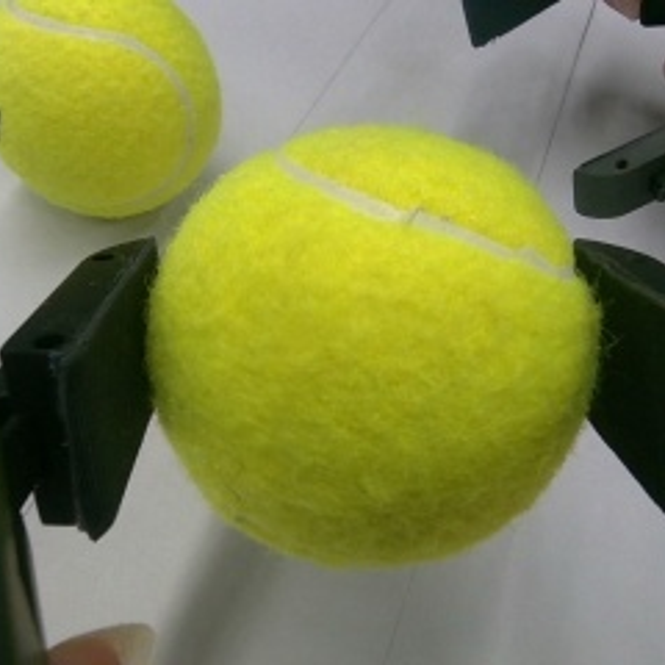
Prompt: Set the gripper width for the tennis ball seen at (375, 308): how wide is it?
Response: Best guess: 6.7 centimetres.

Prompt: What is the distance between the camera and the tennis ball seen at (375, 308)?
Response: Maybe 7.5 centimetres.

